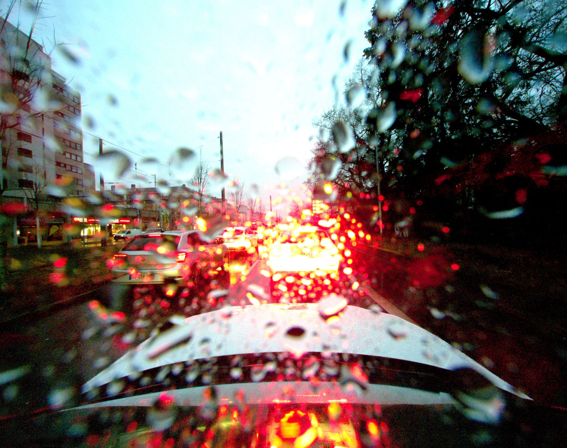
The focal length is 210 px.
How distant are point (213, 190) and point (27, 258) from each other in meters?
10.8

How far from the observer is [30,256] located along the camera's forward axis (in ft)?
44.8

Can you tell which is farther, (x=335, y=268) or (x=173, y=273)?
(x=335, y=268)

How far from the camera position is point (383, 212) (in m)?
14.2

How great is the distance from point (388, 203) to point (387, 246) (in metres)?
4.88

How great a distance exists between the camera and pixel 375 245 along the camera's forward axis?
11.3m

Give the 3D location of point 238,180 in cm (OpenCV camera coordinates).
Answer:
(-563, -487, 2452)

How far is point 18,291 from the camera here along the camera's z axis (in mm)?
4486

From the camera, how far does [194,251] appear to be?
512cm

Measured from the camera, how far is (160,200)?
31769 mm

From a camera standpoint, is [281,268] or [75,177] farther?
[75,177]

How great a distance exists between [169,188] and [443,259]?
33.6 m

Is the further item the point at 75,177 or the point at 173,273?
the point at 75,177

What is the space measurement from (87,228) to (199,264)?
194 feet

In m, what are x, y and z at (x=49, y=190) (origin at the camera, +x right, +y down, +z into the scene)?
(-46.87, -6.31, 41.83)

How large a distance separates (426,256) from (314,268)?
180 inches

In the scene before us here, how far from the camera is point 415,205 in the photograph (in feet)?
29.9

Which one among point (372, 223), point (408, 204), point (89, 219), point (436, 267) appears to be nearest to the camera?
point (436, 267)

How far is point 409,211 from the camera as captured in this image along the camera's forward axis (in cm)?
1299

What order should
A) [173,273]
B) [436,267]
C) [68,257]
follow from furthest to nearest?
[68,257], [436,267], [173,273]

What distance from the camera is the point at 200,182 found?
13.9m

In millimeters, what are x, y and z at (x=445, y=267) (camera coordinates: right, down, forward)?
(4662, 1311, 6242)

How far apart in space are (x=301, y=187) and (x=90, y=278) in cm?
3195
